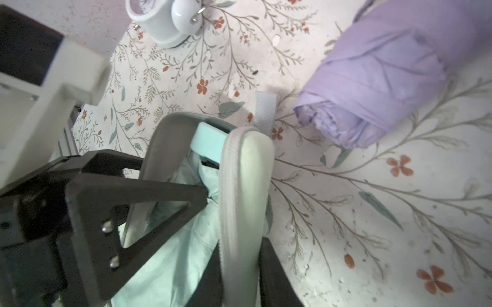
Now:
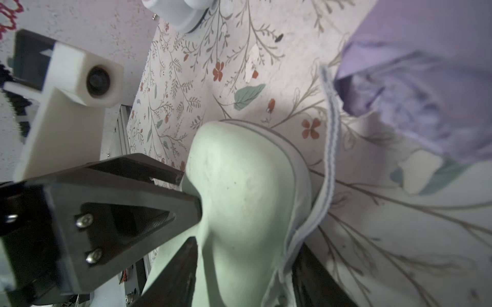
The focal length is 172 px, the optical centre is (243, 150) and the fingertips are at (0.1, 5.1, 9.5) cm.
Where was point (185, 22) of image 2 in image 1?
[169, 39]
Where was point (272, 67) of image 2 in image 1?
[250, 91]
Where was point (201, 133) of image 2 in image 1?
[202, 132]
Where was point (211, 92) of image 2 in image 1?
[195, 102]
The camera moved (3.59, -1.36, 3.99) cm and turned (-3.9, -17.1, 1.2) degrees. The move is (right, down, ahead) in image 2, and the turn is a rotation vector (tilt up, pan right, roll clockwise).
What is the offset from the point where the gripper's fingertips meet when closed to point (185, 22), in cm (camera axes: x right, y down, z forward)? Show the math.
In image 1: (169, 39)
Lens distortion: small
Corrected for the turn = (169, 39) rotated by (3.9, 17.1, -1.2) degrees = (220, 33)
Disparity in x = 220 - 185 = 35 px
Pixels from centre = 220 - 243 = -23 px
Depth = (focal length * move right - pixels from centre * move ahead) / disparity = (172 * 3.59 - (-23) * 3.99) / 35 = (617.48 - (-91.77)) / 35 = 709.25 / 35 = 20.3 cm
Right of the camera ~ -6.9 cm
Down from the camera ~ -14.1 cm
Offset = (right, down, depth) - fingertips = (-6.9, -14.1, 20.3) - (0.1, 5.1, 9.5) = (-7.0, -19.2, 10.8) cm
Would the fingertips close on that exact spot? no
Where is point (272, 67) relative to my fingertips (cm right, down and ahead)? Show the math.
In image 1: (250, 91)
Lens distortion: small
Corrected for the turn = (250, 91) rotated by (3.9, 17.1, -1.2) degrees = (303, 73)
Disparity in x = 303 - 272 = 31 px
Pixels from centre = 303 - 243 = 60 px
Depth = (focal length * move right - pixels from centre * move ahead) / disparity = (172 * 3.59 - 60 * 3.99) / 31 = (617.48 - 239.4) / 31 = 378.08 / 31 = 12.2 cm
Right of the camera ~ 2.0 cm
Down from the camera ~ -5.5 cm
Offset = (right, down, depth) - fingertips = (2.0, -5.5, 12.2) - (0.1, 5.1, 9.5) = (1.9, -10.6, 2.7) cm
Would the fingertips close on that exact spot? no
